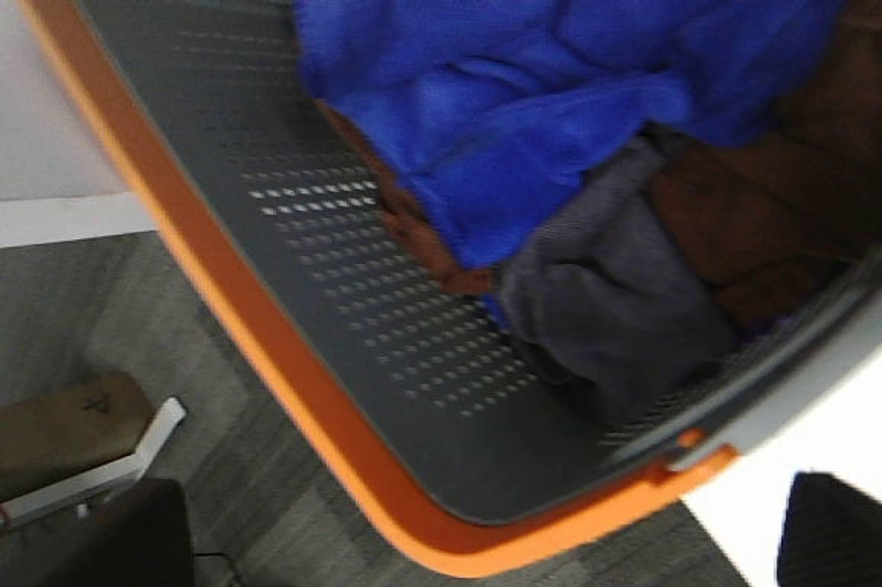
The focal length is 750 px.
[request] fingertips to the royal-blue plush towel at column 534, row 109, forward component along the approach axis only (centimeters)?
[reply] About 24.9 cm, forward only.
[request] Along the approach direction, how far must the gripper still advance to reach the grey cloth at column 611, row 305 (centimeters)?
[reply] About 23.4 cm.
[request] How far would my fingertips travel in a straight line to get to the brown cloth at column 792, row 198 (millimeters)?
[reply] Around 266 mm to the brown cloth at column 792, row 198.
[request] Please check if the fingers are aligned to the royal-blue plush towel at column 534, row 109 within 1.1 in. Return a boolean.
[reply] false
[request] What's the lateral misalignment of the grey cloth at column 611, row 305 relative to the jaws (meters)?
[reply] 0.063 m right, approximately.
